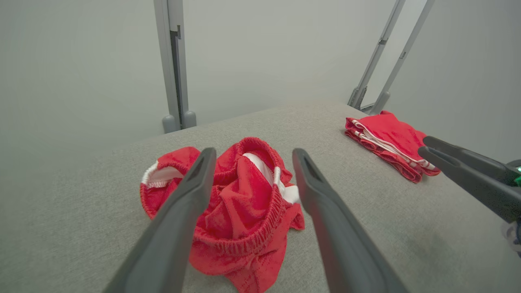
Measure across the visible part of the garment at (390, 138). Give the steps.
Actual span ≈ 17.8 cm
Edge pixels: (362, 118), (439, 173)
Apparent span = sqrt((439 - 362)^2 + (173 - 118)^2) = 95 px
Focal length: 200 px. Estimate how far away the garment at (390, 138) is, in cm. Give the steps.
Depth = focal length * actual span / apparent span = 200 * 17.8 / 95 = 37.5 cm
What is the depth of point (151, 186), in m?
0.19
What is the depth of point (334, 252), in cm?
5.9
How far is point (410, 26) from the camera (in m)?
0.90
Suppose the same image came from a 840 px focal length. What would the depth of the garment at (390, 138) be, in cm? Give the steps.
Depth = focal length * actual span / apparent span = 840 * 17.8 / 95 = 157.4 cm
